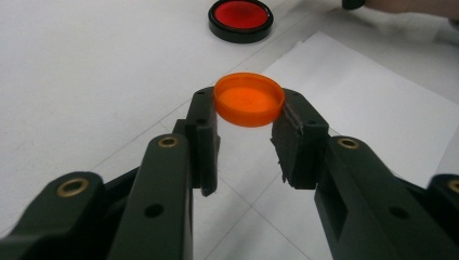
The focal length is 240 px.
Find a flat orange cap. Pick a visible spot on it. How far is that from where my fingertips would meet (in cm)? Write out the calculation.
Where the fingertips would meet: pixel (239, 119), depth ~ 10.8 cm
Flat orange cap: pixel (249, 99), depth ~ 11.2 cm
Forward = object depth - fingertip depth = 11.2 - 10.8 = 0.4 cm
Right of the fingertips ~ 0.5 cm
Down from the fingertips ~ -1.0 cm
Total distance = sqrt(forward**2 + right**2 + down**2) = sqrt(0.4**2 + 0.5**2 + (-1.0)**2) = 1.2 cm
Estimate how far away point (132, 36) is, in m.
0.23
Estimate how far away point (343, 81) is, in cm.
21.6
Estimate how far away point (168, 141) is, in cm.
8.0
